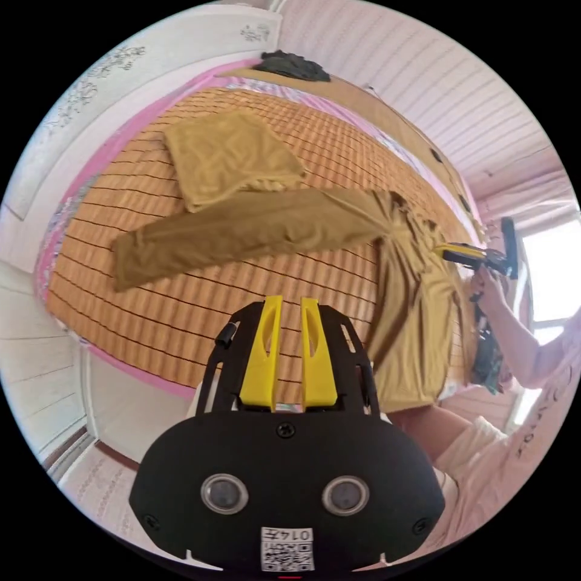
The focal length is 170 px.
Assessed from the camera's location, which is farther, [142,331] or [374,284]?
[374,284]

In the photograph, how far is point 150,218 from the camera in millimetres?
224

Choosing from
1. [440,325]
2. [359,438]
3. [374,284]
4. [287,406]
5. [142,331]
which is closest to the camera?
[359,438]

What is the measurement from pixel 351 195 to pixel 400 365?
1.447ft

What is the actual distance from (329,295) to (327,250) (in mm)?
88

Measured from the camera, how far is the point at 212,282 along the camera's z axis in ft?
0.831

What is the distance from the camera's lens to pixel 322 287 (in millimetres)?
310

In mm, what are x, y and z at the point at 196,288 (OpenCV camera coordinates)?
(-152, -12, 244)

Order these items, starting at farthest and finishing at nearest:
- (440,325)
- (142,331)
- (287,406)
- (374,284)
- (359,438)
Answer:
1. (440,325)
2. (374,284)
3. (287,406)
4. (142,331)
5. (359,438)

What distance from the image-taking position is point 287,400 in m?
0.267

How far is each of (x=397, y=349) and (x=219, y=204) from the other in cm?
49.4

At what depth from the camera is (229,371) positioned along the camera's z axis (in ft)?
0.225

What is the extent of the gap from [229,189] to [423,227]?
0.619m

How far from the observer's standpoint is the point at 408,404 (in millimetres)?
358

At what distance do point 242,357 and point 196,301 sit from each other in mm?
211

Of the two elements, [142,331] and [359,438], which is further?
[142,331]

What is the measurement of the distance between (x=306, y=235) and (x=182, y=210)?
0.236 metres

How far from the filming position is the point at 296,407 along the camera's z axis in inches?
10.76

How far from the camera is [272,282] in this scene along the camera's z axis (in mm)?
284

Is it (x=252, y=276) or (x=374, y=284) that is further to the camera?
(x=374, y=284)

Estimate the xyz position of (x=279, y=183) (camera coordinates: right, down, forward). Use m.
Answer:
(-0.028, -0.229, 0.300)

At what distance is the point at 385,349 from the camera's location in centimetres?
34.4

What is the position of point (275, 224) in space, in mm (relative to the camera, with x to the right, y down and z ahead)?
(-33, -131, 294)
